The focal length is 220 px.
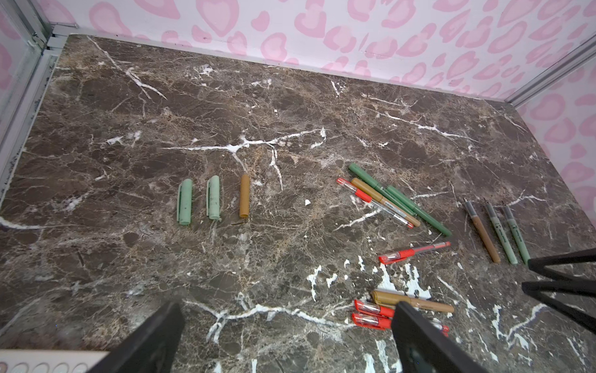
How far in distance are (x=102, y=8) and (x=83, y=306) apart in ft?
1.424

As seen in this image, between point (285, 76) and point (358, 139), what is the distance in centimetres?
19.1

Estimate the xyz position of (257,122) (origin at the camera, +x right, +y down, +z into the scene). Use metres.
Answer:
(-0.073, -0.105, 0.386)

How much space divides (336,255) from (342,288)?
0.042 metres

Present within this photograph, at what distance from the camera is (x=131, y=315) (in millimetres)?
228

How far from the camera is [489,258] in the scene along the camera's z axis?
427mm

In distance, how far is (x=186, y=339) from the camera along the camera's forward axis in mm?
235

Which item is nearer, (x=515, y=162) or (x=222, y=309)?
(x=222, y=309)

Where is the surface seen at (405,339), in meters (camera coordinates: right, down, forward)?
(0.042, 0.056, 0.089)

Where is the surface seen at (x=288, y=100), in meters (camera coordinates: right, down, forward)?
(-0.020, -0.157, 0.432)

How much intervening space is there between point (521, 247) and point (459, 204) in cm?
13.4

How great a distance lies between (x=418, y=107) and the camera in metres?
0.559

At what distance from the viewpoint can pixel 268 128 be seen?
38.8 centimetres

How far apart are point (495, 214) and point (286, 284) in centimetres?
45.1

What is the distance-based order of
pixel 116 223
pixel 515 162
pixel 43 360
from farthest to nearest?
pixel 515 162 > pixel 116 223 > pixel 43 360

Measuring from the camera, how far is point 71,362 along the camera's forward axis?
0.616 feet

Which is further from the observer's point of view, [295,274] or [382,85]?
[382,85]

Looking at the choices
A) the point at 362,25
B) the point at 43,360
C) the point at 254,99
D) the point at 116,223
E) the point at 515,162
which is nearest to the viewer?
the point at 43,360

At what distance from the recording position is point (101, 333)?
0.704 ft

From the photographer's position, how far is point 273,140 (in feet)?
1.253

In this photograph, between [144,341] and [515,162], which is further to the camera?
[515,162]

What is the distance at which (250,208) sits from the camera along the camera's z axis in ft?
1.048

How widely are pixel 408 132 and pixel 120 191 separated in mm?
541
